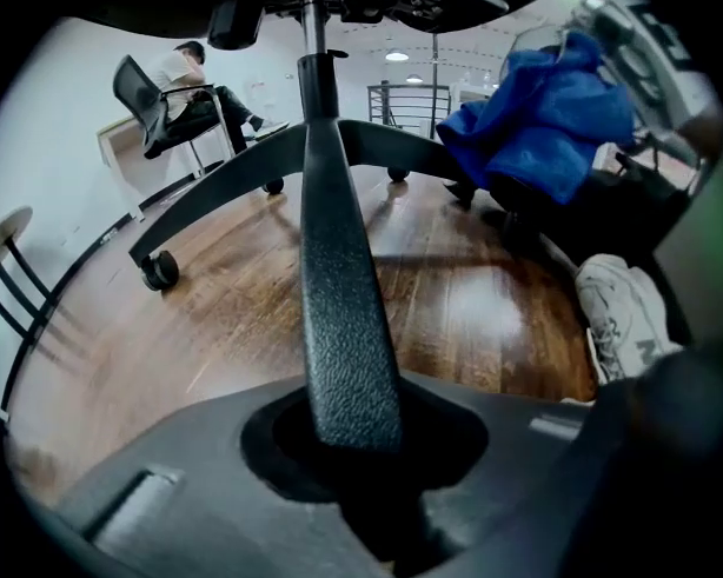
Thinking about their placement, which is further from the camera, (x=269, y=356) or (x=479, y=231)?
(x=479, y=231)

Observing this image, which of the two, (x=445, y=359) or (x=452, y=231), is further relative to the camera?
(x=452, y=231)

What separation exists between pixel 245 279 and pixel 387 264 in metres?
0.194

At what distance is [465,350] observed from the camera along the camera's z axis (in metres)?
0.142

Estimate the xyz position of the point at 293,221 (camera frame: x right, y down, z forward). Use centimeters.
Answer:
(-13.0, -12.9, 31.6)

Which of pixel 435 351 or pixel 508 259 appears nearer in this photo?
pixel 435 351

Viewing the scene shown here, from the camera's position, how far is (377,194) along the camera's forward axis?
0.376 metres

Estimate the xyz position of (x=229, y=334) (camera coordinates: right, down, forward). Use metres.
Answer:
(-0.144, 0.051, 0.165)

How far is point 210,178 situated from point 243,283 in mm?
152

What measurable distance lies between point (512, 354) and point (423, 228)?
21.7 cm

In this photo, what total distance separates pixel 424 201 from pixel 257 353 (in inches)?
15.61

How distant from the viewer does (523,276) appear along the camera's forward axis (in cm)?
19.6

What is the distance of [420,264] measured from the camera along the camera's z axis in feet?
0.710

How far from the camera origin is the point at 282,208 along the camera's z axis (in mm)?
364

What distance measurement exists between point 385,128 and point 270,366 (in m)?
0.279

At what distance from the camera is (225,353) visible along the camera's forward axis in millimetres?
151

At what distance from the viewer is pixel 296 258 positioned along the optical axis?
0.791ft

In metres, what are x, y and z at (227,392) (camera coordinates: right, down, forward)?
(-0.122, 0.096, 0.128)

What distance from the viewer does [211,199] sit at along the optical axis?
0.189 m

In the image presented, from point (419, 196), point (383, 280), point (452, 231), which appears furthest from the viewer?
point (419, 196)

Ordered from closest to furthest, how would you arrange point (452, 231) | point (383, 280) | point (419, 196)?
1. point (383, 280)
2. point (452, 231)
3. point (419, 196)

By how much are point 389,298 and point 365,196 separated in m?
0.291

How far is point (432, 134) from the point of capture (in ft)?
5.036
